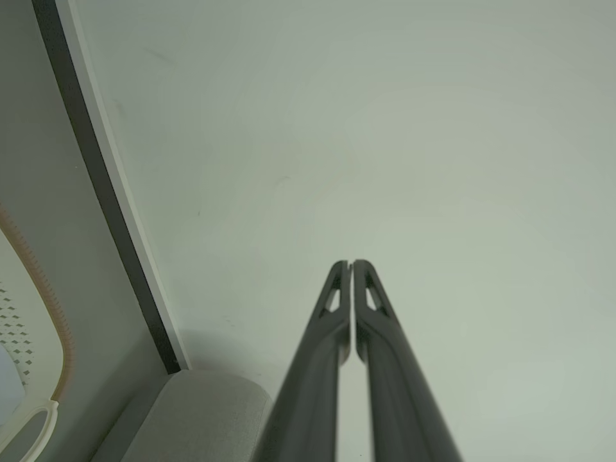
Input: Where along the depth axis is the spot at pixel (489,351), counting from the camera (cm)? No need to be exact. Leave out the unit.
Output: 74
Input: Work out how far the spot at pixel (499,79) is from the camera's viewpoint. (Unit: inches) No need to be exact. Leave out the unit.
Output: 19
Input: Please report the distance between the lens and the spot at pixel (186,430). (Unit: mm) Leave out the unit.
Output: 604
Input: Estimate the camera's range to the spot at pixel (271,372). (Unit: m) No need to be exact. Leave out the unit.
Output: 0.87
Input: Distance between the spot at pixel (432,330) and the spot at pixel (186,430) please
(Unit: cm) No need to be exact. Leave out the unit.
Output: 58
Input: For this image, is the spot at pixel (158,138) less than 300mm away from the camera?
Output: nope
